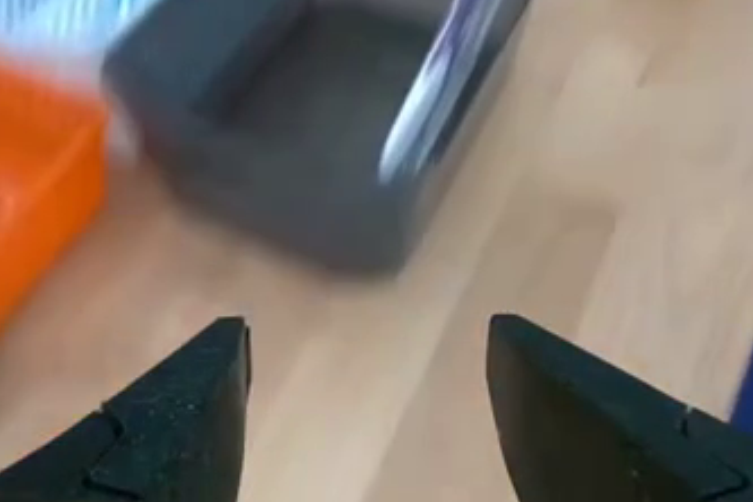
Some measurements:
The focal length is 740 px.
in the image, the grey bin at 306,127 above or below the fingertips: above
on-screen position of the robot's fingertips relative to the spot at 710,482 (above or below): above
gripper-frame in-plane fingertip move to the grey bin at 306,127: 0.6 centimetres left, then 3.1 centimetres down
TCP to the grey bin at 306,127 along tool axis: 26.7 centimetres
